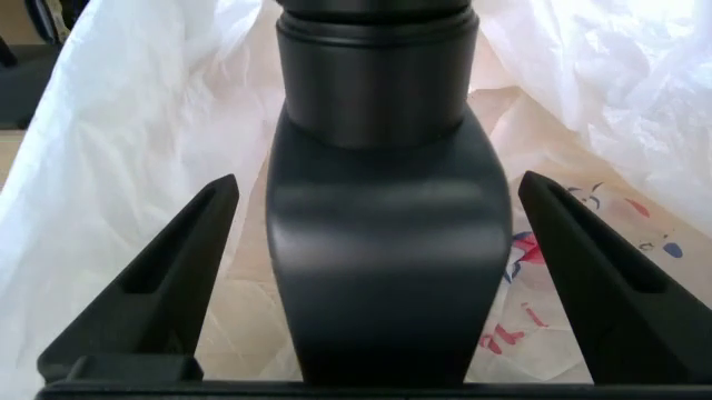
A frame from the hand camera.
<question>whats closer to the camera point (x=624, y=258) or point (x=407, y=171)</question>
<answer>Point (x=407, y=171).</answer>
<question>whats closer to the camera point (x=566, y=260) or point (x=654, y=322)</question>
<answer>Point (x=654, y=322).</answer>
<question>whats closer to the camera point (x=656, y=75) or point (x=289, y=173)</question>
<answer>Point (x=289, y=173).</answer>
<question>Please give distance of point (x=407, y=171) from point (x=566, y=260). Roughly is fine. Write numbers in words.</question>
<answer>Six centimetres.</answer>
